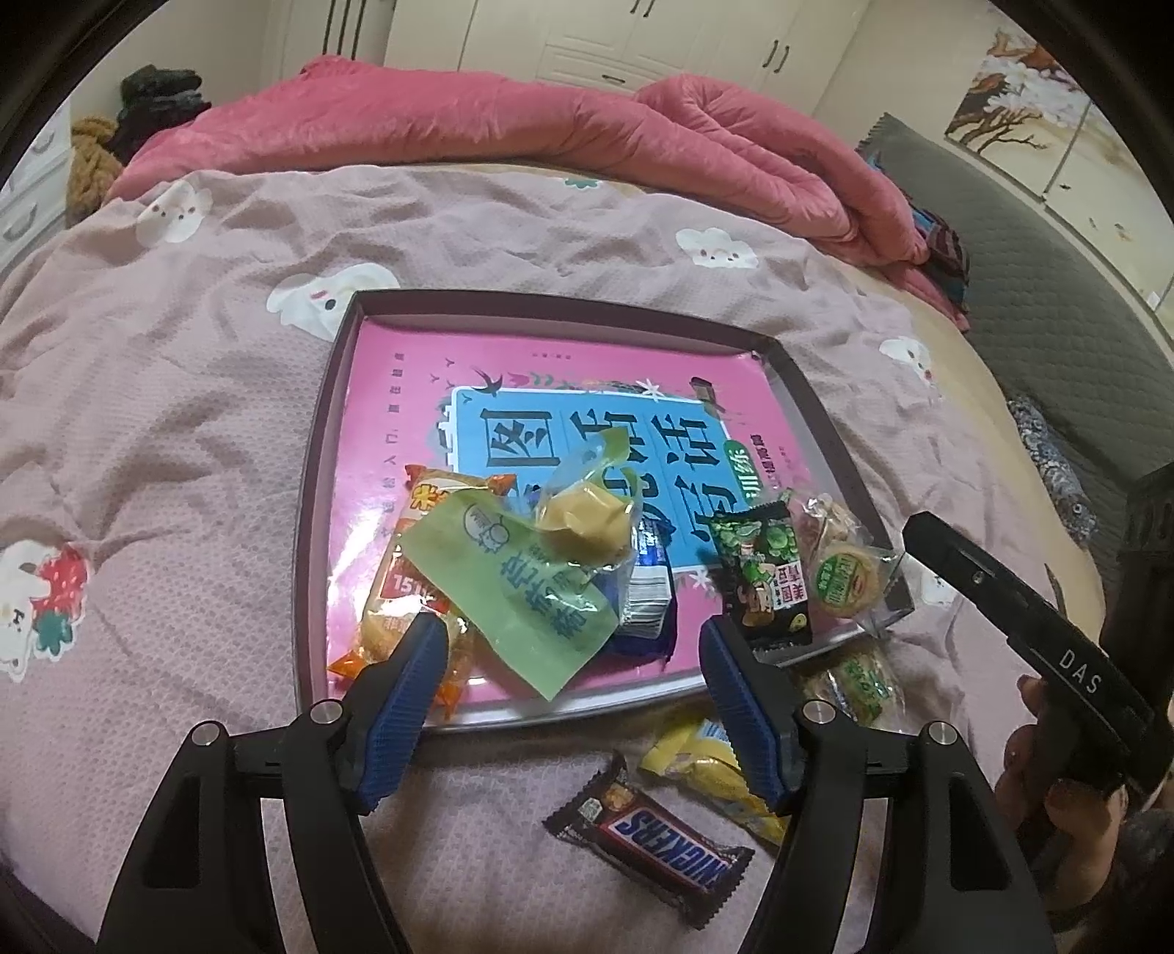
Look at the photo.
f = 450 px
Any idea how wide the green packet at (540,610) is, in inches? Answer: 1.5 in
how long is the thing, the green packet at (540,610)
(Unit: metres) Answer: 0.078 m
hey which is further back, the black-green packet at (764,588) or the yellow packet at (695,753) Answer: the black-green packet
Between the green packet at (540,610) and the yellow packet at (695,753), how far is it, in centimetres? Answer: 8.5 cm
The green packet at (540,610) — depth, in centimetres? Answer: 15.7 cm
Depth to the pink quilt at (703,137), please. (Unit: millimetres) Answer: 545 mm
